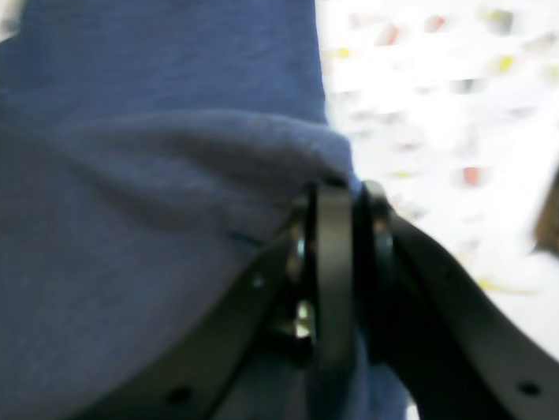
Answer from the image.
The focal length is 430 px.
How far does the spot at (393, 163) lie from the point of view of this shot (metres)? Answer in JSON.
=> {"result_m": 0.212}
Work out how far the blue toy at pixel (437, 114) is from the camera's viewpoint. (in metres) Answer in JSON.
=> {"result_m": null}
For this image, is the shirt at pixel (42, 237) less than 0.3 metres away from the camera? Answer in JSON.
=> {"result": true}
